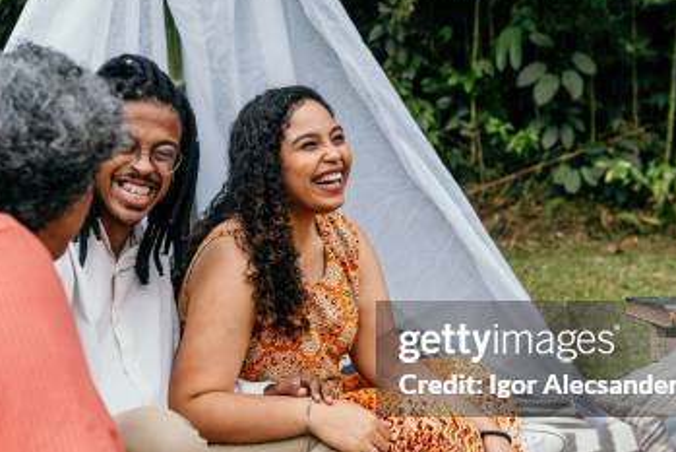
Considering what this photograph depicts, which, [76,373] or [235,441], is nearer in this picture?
[76,373]

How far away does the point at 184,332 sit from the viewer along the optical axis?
8.96 feet

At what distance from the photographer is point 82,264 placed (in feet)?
8.62

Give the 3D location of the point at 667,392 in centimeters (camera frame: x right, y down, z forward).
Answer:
(91, 46, 357)

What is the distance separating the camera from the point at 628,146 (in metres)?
6.81

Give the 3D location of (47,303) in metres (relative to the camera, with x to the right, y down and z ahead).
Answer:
(-0.30, 0.08, 1.30)

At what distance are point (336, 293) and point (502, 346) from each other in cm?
124

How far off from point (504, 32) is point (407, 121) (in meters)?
3.12

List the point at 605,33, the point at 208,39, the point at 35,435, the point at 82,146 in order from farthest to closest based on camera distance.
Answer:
1. the point at 605,33
2. the point at 208,39
3. the point at 82,146
4. the point at 35,435

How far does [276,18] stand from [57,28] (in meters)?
0.63

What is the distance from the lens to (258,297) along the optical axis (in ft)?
9.11

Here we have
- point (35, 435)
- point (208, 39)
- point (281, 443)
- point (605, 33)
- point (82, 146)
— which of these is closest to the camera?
point (35, 435)

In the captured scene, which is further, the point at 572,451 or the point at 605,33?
the point at 605,33

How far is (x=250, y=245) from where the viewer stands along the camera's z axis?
282 centimetres

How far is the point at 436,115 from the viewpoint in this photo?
6946 millimetres

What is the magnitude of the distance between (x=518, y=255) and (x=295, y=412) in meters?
3.86

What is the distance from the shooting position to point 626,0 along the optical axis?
22.0ft

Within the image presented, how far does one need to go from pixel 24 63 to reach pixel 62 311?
0.35 meters

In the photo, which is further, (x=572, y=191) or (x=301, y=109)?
(x=572, y=191)

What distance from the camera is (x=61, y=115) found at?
1.47m

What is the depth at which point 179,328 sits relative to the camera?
2.93 metres

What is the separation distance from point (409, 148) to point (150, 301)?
1.23 m

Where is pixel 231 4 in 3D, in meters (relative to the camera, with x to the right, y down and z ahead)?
(-0.30, -0.62, 3.51)
